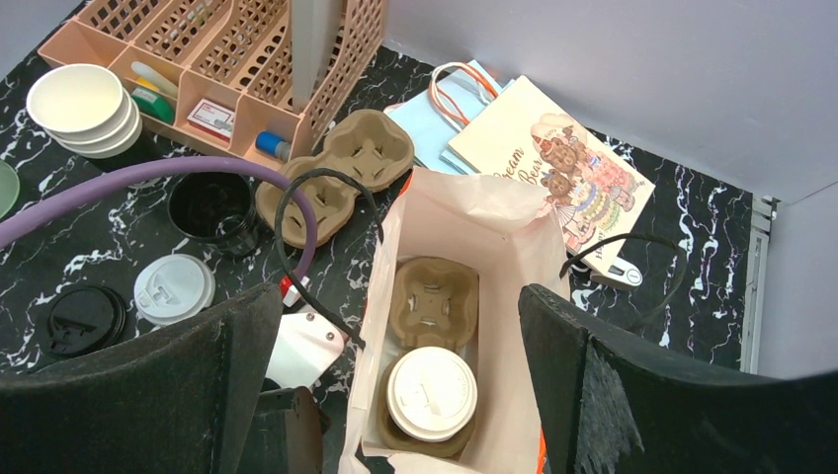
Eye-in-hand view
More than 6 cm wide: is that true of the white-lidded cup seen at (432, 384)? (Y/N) Y.
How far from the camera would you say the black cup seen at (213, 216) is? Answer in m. 0.529 m.
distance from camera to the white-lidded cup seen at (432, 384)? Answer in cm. 41.9 cm.
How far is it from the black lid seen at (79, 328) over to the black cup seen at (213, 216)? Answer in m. 0.191 m.
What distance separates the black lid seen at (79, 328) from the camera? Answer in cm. 48.1 cm.
